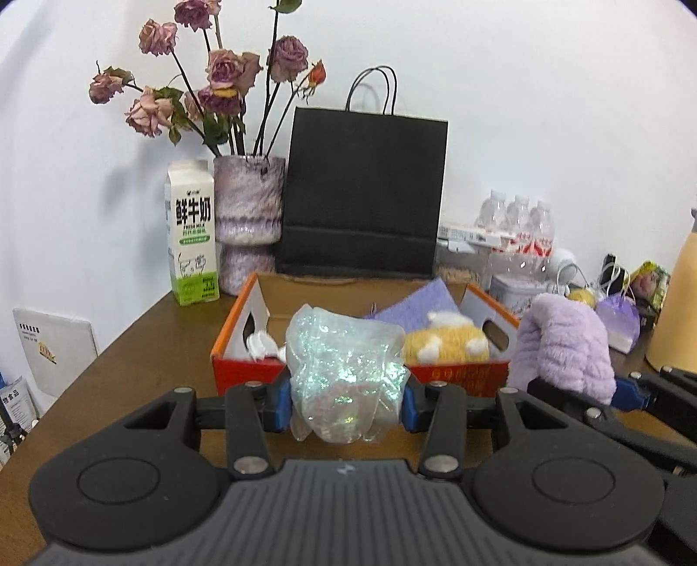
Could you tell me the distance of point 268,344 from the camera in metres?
0.344

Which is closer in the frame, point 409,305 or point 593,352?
point 593,352

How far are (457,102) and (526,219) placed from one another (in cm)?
28.6

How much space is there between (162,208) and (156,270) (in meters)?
0.139

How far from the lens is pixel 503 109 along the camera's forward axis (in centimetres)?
54.8

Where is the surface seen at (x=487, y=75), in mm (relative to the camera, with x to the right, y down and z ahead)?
(293, -448, 522)

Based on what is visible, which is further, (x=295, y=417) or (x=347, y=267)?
(x=347, y=267)

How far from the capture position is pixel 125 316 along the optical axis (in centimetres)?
67.0

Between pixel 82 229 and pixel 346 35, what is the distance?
745 millimetres

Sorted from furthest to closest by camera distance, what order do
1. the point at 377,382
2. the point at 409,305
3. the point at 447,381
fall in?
the point at 409,305, the point at 447,381, the point at 377,382

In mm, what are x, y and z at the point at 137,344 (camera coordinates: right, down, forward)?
(-275, 71, 360)

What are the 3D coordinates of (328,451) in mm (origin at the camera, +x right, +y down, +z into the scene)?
(-15, 131, 242)

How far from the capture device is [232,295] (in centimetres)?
54.4

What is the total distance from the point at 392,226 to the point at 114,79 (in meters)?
0.539

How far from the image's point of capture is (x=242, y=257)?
1.721 ft

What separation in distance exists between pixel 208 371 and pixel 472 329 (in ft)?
0.958

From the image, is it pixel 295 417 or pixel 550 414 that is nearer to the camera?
pixel 550 414

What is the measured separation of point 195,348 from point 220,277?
0.208 metres

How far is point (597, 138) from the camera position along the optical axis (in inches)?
21.96

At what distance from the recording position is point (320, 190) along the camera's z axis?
1.640 feet

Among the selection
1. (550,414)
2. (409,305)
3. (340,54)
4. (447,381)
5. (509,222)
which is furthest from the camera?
(509,222)

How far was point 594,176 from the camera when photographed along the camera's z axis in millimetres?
591

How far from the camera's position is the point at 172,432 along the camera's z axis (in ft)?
0.223
